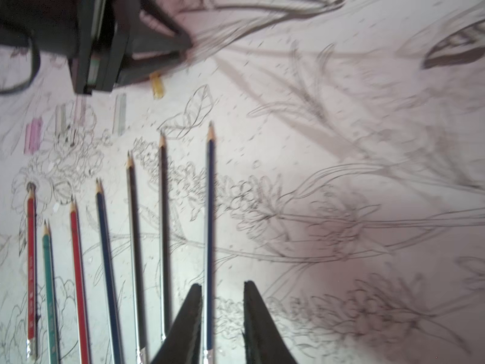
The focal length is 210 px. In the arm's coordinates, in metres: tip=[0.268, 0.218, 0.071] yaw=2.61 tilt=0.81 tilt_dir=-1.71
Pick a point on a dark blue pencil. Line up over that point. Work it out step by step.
Dark blue pencil: pixel (209, 231)
Spot straight below the gripper: (254, 275)
Gap right in the picture ~ -0.037 m
Gap up in the picture ~ 0.029 m
Picture right, in the arm's axes = (cos(yaw), sin(yaw)) = (cos(2.61), sin(2.61)) = (-0.862, 0.507)
Picture up, in the arm's axes = (-sin(yaw), cos(yaw)) = (-0.507, -0.862)
Move = gap right * picture right + gap up * picture up = -0.037 * (-0.862, 0.507) + 0.029 * (-0.507, -0.862) = (0.017, -0.044) m
Target = tip + move = (0.268, 0.218) + (0.017, -0.044) = (0.285, 0.174) m
Length of the move = sqrt(0.017**2 + (-0.044)**2) = 0.047 m
Lined up already (within 0.02 m)? 0.047 >= 0.02, so no
